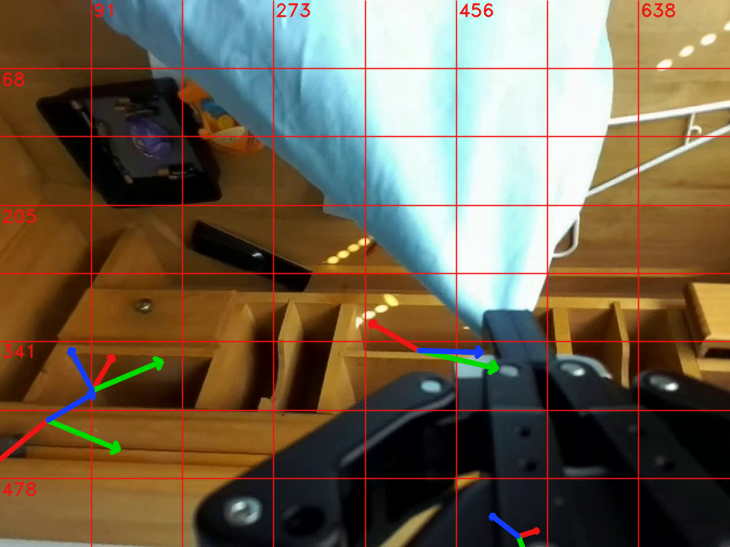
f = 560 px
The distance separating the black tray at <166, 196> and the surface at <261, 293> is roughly 20cm.
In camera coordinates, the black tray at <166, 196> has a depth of 81cm.
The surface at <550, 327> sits 71cm from the camera.
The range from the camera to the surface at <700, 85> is 62cm.
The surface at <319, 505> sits 9cm from the camera.
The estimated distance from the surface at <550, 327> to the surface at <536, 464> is 66cm.
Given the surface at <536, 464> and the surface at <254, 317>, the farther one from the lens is the surface at <254, 317>.
